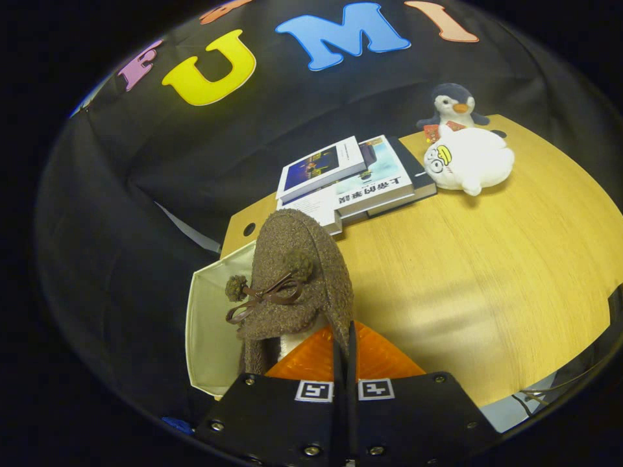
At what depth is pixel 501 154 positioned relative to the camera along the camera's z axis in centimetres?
25.6

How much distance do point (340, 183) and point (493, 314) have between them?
1.381 ft

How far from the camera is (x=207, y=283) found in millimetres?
395

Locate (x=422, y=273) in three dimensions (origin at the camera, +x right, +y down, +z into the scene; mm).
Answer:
(184, 77, 317)

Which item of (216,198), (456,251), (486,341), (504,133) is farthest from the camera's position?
(216,198)

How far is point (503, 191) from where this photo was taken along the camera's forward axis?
0.297m

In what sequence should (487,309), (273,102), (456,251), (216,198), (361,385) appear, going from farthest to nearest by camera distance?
(216,198), (273,102), (456,251), (487,309), (361,385)

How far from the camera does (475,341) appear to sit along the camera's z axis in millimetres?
205

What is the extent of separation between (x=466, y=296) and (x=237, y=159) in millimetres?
825

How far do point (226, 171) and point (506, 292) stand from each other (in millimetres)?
922

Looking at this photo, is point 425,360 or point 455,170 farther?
point 455,170

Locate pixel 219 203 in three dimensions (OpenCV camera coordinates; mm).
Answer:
(-413, -151, 884)

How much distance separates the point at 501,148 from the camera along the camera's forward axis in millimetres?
257

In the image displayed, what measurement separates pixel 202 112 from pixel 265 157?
0.326 meters

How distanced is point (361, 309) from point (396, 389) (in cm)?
29.9

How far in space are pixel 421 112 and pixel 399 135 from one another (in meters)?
0.138

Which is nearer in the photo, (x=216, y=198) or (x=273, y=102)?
(x=273, y=102)

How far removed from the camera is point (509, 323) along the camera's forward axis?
18.4 cm

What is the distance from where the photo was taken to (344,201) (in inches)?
16.44

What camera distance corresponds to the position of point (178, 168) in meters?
0.717

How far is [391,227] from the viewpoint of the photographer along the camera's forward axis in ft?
1.307

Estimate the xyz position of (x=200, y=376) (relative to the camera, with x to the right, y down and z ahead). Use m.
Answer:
(-0.212, 0.278, 0.250)
